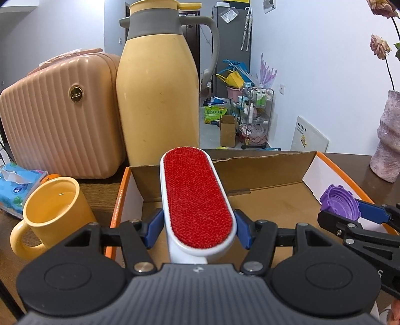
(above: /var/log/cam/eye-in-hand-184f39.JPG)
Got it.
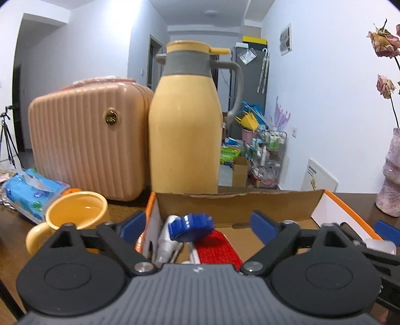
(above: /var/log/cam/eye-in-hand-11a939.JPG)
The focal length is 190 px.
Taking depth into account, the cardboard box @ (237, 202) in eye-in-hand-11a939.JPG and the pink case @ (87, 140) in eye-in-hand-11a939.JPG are 29.4 centimetres apart.
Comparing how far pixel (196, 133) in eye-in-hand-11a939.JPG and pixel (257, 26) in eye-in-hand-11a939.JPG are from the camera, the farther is pixel (257, 26) in eye-in-hand-11a939.JPG.
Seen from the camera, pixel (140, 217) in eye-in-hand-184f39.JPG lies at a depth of 25.7 centimetres.
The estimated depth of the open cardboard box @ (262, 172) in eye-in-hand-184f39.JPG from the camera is 29.9 centimetres.
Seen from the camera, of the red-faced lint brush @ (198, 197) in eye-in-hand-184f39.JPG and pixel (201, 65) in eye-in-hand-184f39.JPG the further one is pixel (201, 65) in eye-in-hand-184f39.JPG.
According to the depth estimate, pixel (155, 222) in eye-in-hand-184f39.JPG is 11.4 centimetres from the camera.
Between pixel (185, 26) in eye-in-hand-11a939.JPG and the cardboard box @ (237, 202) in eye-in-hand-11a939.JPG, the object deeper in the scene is pixel (185, 26) in eye-in-hand-11a939.JPG.
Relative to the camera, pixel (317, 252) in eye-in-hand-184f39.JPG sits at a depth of 6.1 centimetres.
